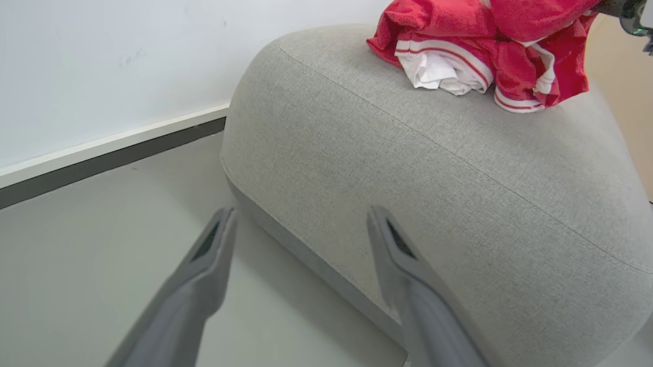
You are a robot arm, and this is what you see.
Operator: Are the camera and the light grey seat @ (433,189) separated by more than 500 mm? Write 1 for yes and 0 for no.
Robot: 0
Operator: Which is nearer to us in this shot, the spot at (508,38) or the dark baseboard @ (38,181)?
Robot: spot at (508,38)
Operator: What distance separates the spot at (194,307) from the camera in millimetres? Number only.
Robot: 73
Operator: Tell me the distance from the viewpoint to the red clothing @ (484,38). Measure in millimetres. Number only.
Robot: 374
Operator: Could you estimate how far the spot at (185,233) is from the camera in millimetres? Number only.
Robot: 493
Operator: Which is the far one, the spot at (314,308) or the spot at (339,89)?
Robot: spot at (314,308)
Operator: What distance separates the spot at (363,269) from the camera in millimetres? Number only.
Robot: 419
